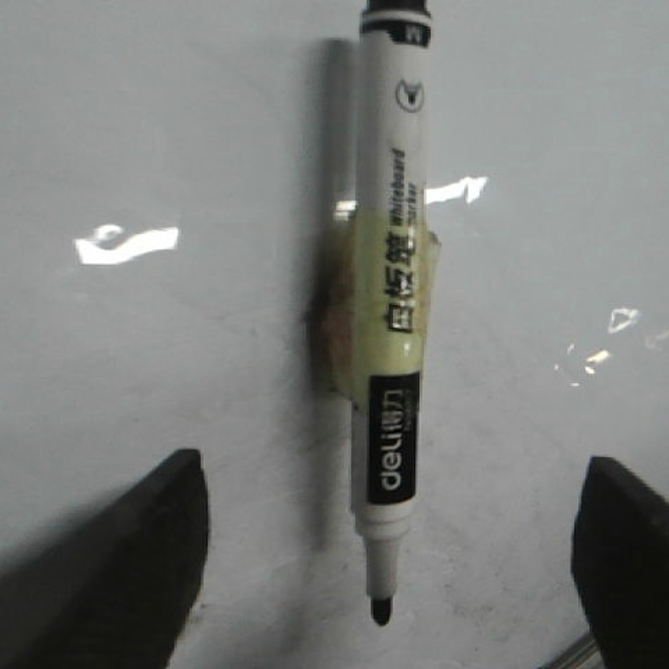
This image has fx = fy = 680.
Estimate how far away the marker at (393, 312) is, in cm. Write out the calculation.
True span ≈ 1.5 cm
Endpoints: (353, 312), (426, 313)
Apparent span = √((426 − 353)² + (313 − 312)²) = 73 px
Depth = focal length × true span / apparent span = 680 × 1.5 / 73 = 14.0 cm
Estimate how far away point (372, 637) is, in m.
0.186
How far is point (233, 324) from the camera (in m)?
0.154
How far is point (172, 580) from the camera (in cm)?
9.5
